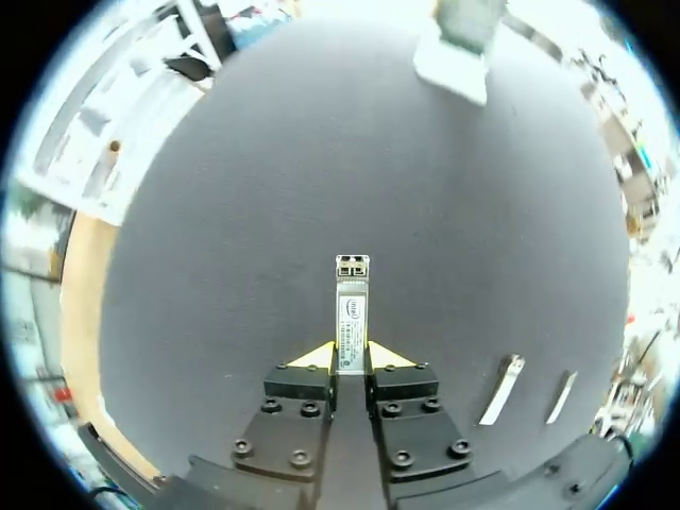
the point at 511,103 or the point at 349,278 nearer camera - The point at 349,278
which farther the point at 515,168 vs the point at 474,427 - The point at 515,168
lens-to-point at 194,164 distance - 14.2 centimeters
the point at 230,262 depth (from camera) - 13.1 centimeters
